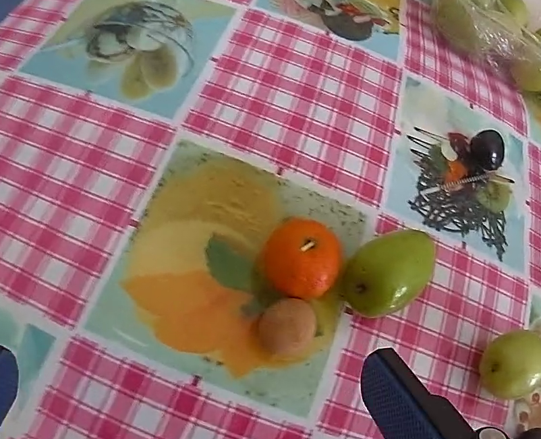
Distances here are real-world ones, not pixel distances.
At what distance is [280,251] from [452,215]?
131 mm

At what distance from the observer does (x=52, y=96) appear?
223 mm

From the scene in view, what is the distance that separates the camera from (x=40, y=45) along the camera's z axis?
239 millimetres

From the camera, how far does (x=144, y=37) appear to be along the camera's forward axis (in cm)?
25.7

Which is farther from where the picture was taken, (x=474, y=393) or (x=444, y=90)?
(x=444, y=90)

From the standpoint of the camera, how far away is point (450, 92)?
29.4 centimetres

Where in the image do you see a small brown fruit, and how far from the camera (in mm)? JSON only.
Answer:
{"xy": [286, 324], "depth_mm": 181}

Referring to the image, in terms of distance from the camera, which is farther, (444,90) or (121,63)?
(444,90)

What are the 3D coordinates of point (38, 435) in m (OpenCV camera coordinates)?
(-0.102, 0.101, 0.150)

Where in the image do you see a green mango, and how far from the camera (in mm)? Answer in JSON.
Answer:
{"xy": [388, 273], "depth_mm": 187}

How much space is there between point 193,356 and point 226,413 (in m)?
0.031

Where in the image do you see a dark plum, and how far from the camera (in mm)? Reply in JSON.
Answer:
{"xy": [487, 149], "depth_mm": 257}

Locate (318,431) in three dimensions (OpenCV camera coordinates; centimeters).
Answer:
(2.7, 10.1, 18.2)

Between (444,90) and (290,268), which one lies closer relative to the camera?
(290,268)

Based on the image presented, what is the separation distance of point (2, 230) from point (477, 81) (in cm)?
36.5

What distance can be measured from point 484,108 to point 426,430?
11.55 inches

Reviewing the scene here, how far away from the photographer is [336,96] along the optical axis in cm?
26.6

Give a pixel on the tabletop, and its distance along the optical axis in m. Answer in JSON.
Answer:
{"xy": [71, 183], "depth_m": 0.205}

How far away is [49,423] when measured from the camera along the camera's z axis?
15.4 centimetres

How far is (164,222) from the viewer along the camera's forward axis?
208 millimetres

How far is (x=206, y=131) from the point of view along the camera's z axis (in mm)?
234
